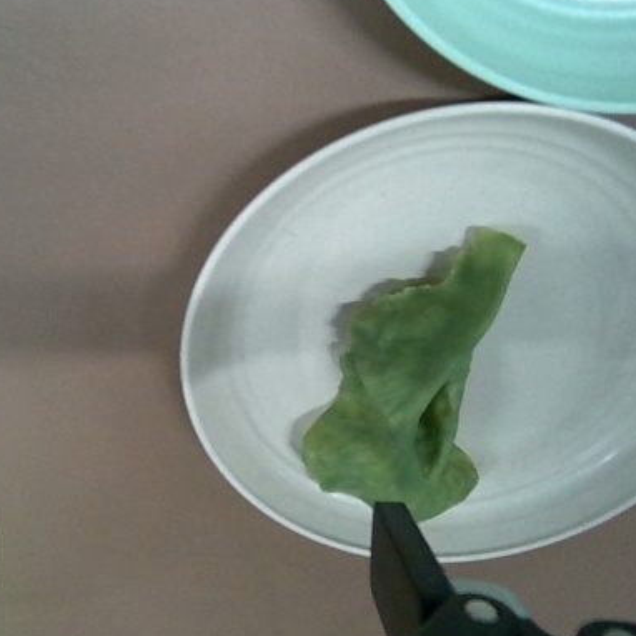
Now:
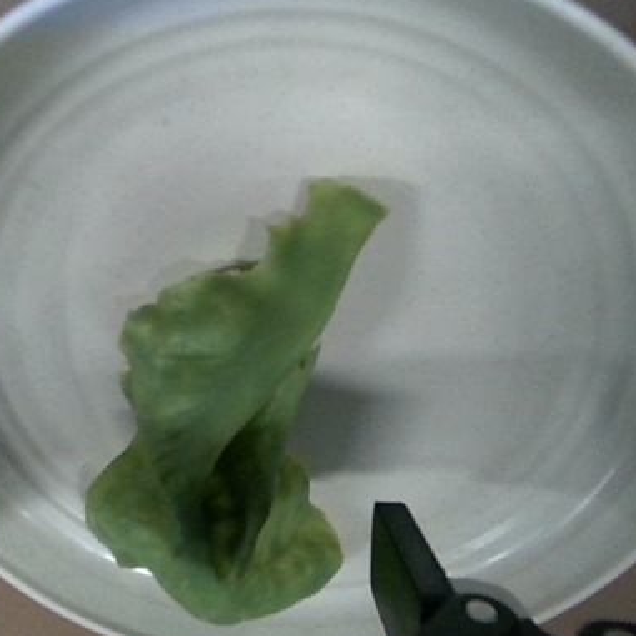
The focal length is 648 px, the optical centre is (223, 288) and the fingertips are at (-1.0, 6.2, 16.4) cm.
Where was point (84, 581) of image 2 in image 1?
[293, 502]
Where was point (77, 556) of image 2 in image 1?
[287, 486]
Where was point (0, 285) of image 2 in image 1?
[258, 298]
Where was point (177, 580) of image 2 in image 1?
[388, 485]
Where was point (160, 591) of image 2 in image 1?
[356, 504]
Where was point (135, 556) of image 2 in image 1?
[353, 474]
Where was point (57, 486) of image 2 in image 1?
[275, 437]
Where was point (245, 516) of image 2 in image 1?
[439, 437]
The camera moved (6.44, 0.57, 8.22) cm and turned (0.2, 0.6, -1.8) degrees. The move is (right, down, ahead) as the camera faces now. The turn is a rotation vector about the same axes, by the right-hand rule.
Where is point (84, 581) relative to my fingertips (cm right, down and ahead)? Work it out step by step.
Match in image 1: (293, 502)
Lens distortion: small
Corrected for the turn = (293, 502) rotated by (-0.2, -0.6, 1.8) degrees = (279, 506)
Parallax in x = 279 - 84 = 195 px
Pixels from centre = 279 - 223 = 56 px
Depth = (focal length * move right - pixels from centre * move ahead) / parallax = (648 * 6.44 - 56 * 8.22) / 195 = (4173.12 - 460.32) / 195 = 3712.8 / 195 = 19.0 cm
Right of the camera = (x - centre x) * depth / focal length = (84 - 223) * 19.0 / 648 = -4.1 cm
Down from the camera = (y - centre y) * depth / focal length = (581 - 288) * 19.0 / 648 = 8.6 cm
From the fingertips = (right, down, depth) - fingertips = (-4.1, 8.6, 19.0) - (-1.0, 6.2, 16.4) = (-3.1, 2.4, 2.6) cm
Between the fingers? no
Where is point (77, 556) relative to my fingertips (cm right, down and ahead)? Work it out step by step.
Match in image 1: (287, 486)
Lens distortion: small
Corrected for the turn = (287, 486) rotated by (-0.2, -0.6, 1.8) degrees = (274, 490)
Parallax in x = 274 - 77 = 197 px
Pixels from centre = 274 - 223 = 51 px
Depth = (focal length * move right - pixels from centre * move ahead) / parallax = (648 * 6.44 - 51 * 8.22) / 197 = (4173.12 - 419.22) / 197 = 3753.9 / 197 = 19.1 cm
Right of the camera = (x - centre x) * depth / focal length = (77 - 223) * 19.1 / 648 = -4.3 cm
Down from the camera = (y - centre y) * depth / focal length = (556 - 288) * 19.1 / 648 = 7.9 cm
From the fingertips = (right, down, depth) - fingertips = (-4.3, 7.9, 19.1) - (-1.0, 6.2, 16.4) = (-3.3, 1.7, 2.7) cm
Between the fingers? no
